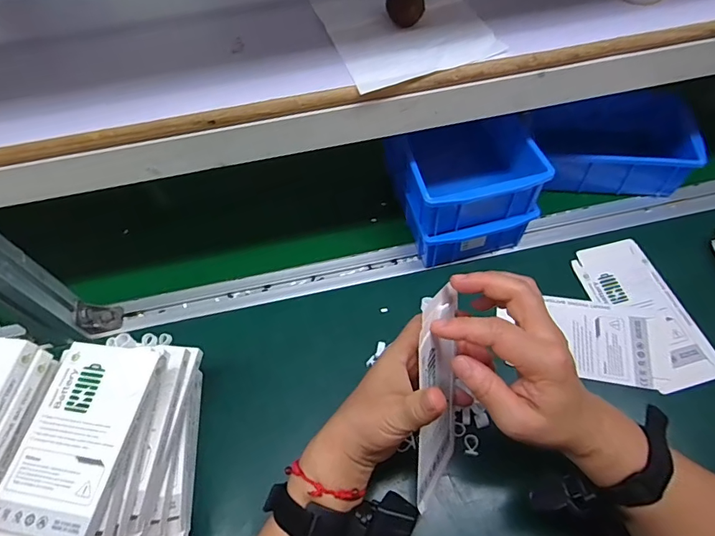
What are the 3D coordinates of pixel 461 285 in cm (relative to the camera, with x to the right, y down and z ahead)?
(7.3, 1.2, 31.9)

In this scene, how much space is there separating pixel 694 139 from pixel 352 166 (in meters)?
0.421

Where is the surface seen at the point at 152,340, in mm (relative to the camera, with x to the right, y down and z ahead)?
(-188, 67, 419)

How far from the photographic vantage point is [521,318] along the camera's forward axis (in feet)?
1.012

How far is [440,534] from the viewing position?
387 millimetres

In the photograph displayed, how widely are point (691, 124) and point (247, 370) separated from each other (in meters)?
0.580

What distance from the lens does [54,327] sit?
0.471 m

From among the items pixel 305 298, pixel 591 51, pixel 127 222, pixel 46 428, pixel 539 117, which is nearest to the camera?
pixel 46 428

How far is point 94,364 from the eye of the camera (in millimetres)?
358

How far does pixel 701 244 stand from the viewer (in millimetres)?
520

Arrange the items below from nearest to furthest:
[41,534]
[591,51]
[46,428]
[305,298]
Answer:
[41,534]
[46,428]
[591,51]
[305,298]

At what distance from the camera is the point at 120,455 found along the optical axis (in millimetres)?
326

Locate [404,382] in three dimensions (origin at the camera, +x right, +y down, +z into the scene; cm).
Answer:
(3.4, 8.3, 32.5)

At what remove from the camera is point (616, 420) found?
0.330 meters

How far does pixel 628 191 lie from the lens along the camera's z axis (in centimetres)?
56.2

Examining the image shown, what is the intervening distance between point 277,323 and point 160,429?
0.170 meters

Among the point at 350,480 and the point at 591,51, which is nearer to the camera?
the point at 350,480

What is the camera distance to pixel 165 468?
0.374 metres

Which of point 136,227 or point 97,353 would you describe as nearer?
point 97,353

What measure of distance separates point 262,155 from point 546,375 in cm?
29.5

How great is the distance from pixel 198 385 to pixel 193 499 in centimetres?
10.5

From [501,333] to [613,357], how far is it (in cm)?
23.7
